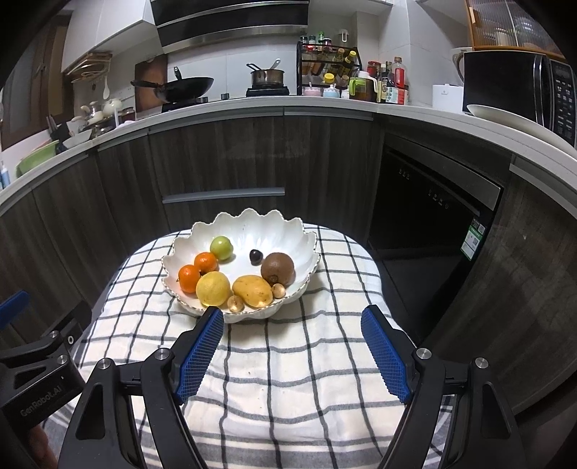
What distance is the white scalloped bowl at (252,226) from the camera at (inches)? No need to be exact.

20 in.

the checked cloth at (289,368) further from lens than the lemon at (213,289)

No.

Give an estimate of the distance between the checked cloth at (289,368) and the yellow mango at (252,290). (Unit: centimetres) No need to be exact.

13 cm.

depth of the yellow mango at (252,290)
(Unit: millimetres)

341 mm.

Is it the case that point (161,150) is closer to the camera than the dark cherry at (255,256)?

No.

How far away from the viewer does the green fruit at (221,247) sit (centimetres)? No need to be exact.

43 cm.

